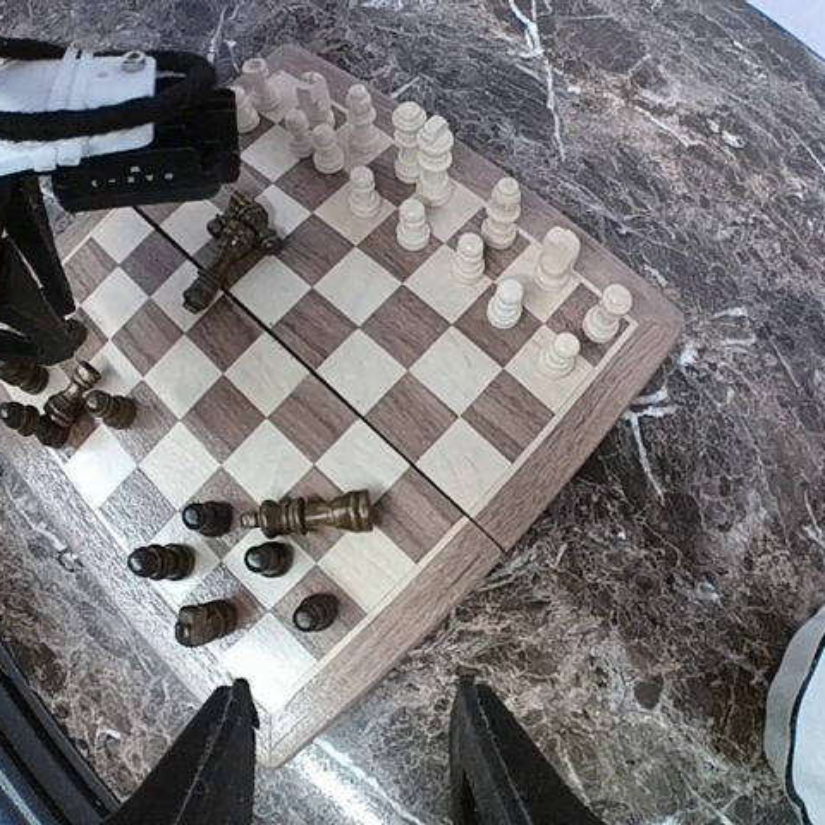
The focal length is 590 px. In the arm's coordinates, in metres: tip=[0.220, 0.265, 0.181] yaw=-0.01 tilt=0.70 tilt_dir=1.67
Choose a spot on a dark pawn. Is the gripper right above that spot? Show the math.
Dark pawn: pixel (153, 562)
Where the gripper would land: (388, 626)
Offset right in the picture ~ -0.090 m
Offset up in the picture ~ 0.026 m
Picture right, in the arm's axes = (cos(yaw), sin(yaw)) = (cos(-0.01), sin(-0.01)) = (1.000, -0.010)
Picture up, in the arm's axes = (-sin(yaw), cos(yaw)) = (0.010, 1.000)
Move = offset right * picture right + offset up * picture up = -0.090 * (1.000, -0.010) + 0.026 * (0.010, 1.000) = (-0.090, 0.027) m
New position = tip + move = (0.220, 0.265) + (-0.090, 0.027) = (0.130, 0.292) m
Length of the move = sqrt((-0.090)**2 + 0.027**2) = 0.094 m
Lined up (within 0.02 m)? 0.094 >= 0.02, so no
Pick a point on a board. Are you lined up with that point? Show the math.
Board: pixel (344, 370)
Where the gripper would land: (388, 626)
Offset right in the picture ~ -0.018 m
Offset up in the picture ~ 0.112 m
Picture right, in the arm's axes = (cos(yaw), sin(yaw)) = (cos(-0.01), sin(-0.01)) = (1.000, -0.010)
Picture up, in the arm's axes = (-sin(yaw), cos(yaw)) = (0.010, 1.000)
Move = offset right * picture right + offset up * picture up = -0.018 * (1.000, -0.010) + 0.112 * (0.010, 1.000) = (-0.017, 0.112) m
New position = tip + move = (0.220, 0.265) + (-0.017, 0.112) = (0.203, 0.377) m
Length of the move = sqrt((-0.017)**2 + 0.112**2) = 0.113 m
Lined up (within 0.02 m)? 0.113 >= 0.02, so no
